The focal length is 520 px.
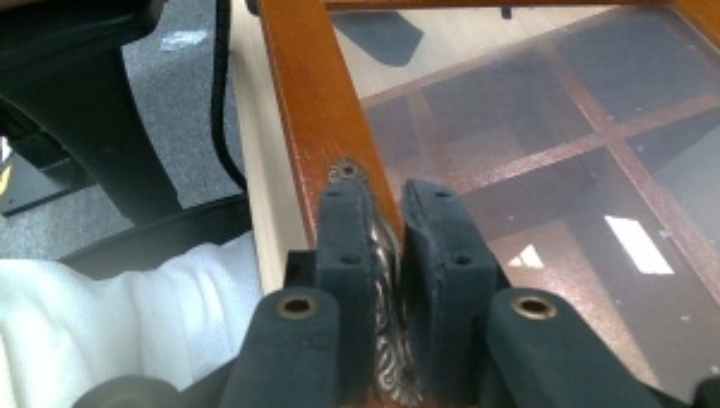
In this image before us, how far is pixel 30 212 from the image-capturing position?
1.406 meters

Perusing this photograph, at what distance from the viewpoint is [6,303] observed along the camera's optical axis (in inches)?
12.44

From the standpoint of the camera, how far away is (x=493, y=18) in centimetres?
21.4

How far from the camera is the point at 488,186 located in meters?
0.172

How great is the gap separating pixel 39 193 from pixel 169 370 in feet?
4.344

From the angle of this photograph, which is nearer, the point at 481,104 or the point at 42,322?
the point at 481,104

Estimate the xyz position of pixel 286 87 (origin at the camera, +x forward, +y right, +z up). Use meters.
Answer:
(0.166, -0.024, 0.038)

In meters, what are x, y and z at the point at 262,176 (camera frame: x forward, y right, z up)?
(0.319, -0.060, 0.017)

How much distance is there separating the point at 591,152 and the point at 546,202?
0.102 ft

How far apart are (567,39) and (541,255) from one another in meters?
0.104

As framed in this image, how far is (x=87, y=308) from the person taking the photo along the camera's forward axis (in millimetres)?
335

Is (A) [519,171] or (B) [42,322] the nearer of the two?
(A) [519,171]

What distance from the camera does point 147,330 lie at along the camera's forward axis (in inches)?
13.62

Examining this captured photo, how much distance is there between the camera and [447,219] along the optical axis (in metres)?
0.091

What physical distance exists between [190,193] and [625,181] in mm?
1240

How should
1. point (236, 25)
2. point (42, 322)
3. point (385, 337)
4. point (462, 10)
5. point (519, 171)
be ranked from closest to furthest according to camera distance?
point (385, 337)
point (519, 171)
point (462, 10)
point (42, 322)
point (236, 25)

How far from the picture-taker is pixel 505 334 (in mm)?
70
